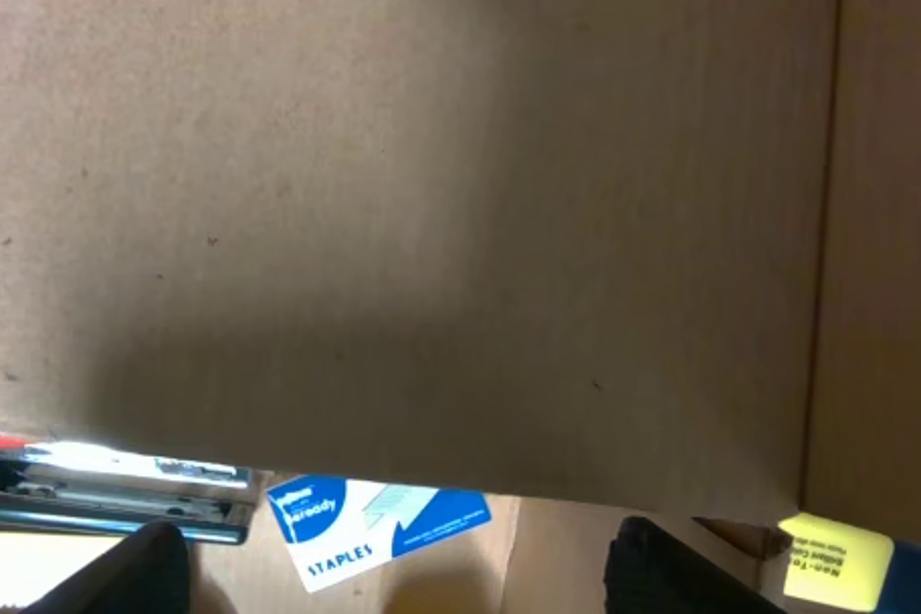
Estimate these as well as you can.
* **the small yellow label @ (x=841, y=564) camera range:** 18.0 cm
* **L/R of the small yellow label @ (x=841, y=564) w.r.t. gripper:** right
